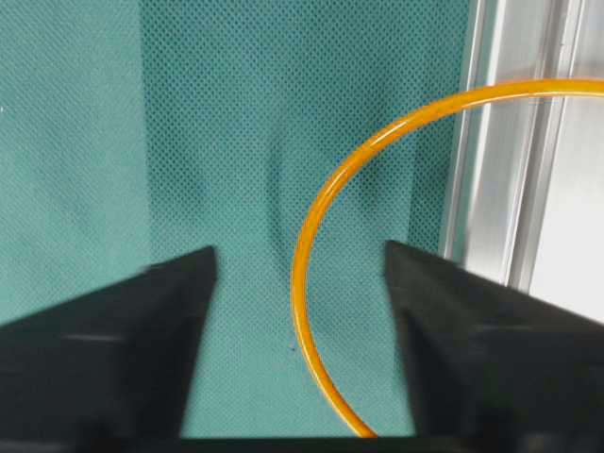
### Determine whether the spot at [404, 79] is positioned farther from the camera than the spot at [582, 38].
Yep

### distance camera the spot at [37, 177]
190 mm

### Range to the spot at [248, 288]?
201 mm

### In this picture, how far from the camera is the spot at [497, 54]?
147 mm

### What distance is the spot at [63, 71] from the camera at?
179 mm

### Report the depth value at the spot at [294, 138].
183 mm

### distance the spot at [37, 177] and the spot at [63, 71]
35 mm

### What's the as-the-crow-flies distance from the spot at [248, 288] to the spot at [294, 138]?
52 mm

